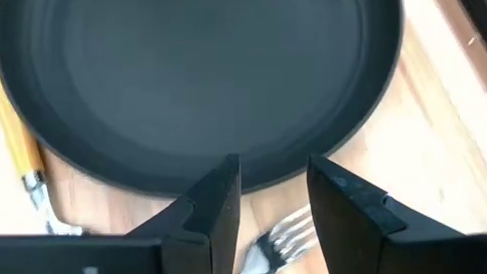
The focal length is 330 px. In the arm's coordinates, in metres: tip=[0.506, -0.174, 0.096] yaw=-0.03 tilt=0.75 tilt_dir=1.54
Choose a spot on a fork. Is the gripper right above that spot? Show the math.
Fork: pixel (282, 245)
Where the gripper would land: (265, 202)
Gap right in the picture ≈ 0.010 m
Gap up in the picture ≈ -0.024 m
Picture right, in the arm's axes = (cos(yaw), sin(yaw)) = (cos(-0.03), sin(-0.03)) = (1.000, -0.030)
Picture up, in the arm's axes = (-sin(yaw), cos(yaw)) = (0.030, 1.000)
Move = gap right × picture right + gap up × picture up = 0.010 × (1.000, -0.030) + (-0.024) × (0.030, 1.000) = (0.009, -0.024) m
Goal = tip + move = (0.506, -0.174) + (0.009, -0.024) = (0.515, -0.198) m
Length of the move = √(0.009² + (-0.024)²) = 0.026 m
Lined up (within 0.02 m)? 0.026 ≥ 0.02, so no
